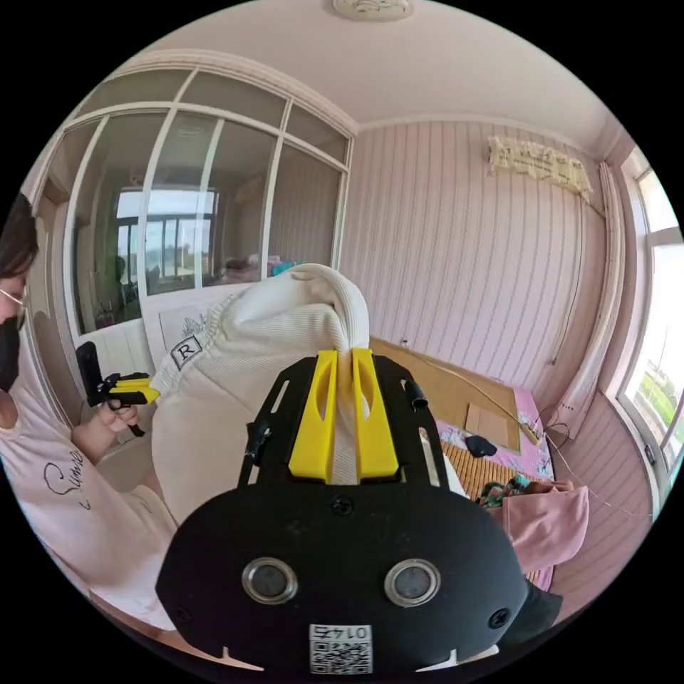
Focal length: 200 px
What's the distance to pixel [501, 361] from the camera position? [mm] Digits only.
1318
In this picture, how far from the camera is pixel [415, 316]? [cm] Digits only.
166.4
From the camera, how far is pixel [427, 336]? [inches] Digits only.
65.0
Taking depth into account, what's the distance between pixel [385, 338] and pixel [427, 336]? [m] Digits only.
0.411
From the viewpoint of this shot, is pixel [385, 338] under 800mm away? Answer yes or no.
No.
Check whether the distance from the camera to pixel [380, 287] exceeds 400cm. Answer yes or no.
No.
